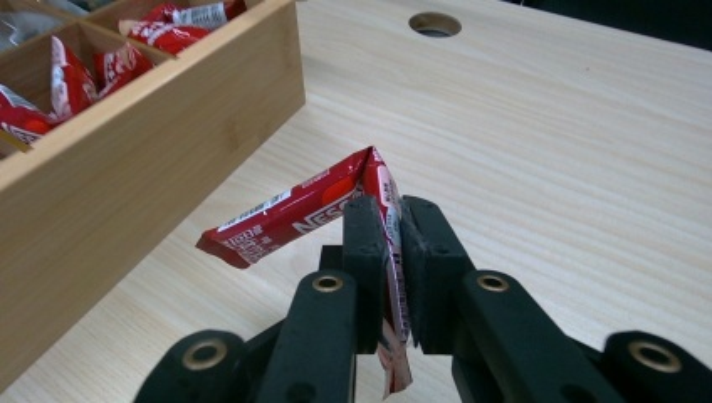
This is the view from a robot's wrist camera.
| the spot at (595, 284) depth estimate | 0.181 m. |
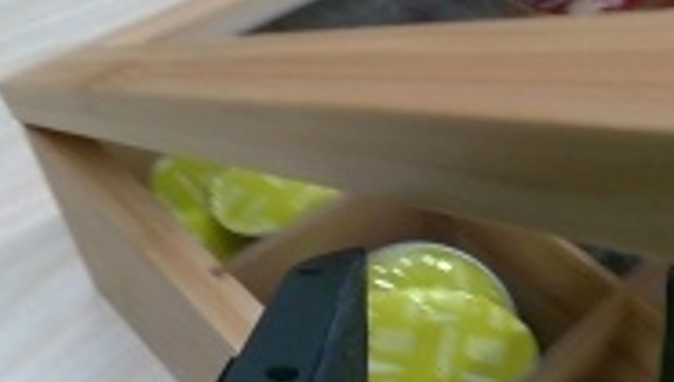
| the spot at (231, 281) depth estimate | 0.190 m. |
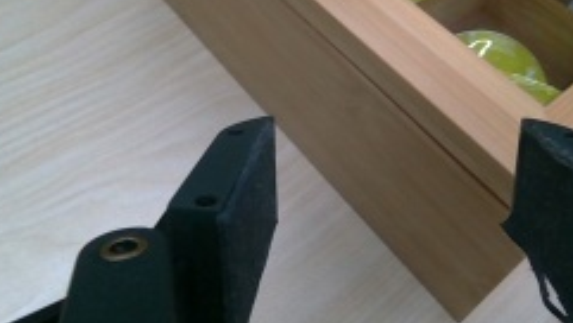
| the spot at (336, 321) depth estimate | 0.187 m. |
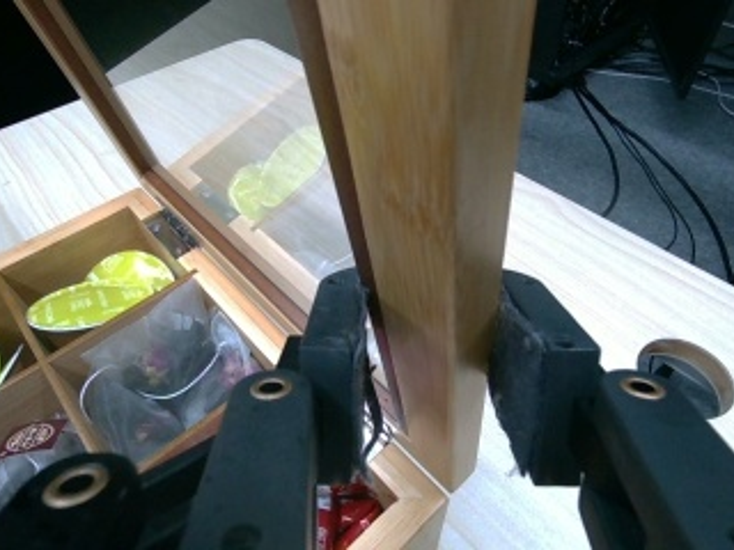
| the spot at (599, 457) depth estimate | 0.068 m. |
